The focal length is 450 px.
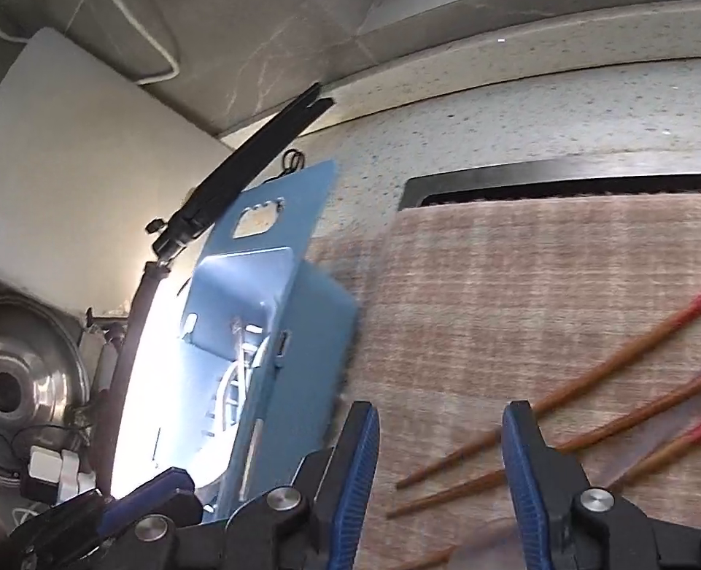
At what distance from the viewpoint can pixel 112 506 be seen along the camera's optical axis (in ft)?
0.59

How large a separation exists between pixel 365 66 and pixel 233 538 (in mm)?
417

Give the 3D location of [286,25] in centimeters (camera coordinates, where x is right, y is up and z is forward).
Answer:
(-7.1, 24.1, 37.3)

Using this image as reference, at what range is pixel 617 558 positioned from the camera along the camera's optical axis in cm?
5.3

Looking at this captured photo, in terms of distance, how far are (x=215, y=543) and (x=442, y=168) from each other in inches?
12.80

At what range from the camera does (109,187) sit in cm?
49.4

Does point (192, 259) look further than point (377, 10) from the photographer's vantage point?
Yes

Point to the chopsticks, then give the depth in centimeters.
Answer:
(590, 374), 17.7 centimeters

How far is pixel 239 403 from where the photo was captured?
0.39 metres

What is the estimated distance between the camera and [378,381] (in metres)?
0.26

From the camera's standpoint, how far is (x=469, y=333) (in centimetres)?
23.2

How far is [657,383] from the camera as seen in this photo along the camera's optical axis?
0.16 meters

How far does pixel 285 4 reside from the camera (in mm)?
348

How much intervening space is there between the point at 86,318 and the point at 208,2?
359 mm

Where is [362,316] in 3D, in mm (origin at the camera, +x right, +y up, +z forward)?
(8, -21, 298)

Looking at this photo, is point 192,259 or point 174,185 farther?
point 174,185

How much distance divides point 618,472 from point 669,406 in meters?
0.04

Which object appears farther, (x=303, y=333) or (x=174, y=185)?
(x=174, y=185)
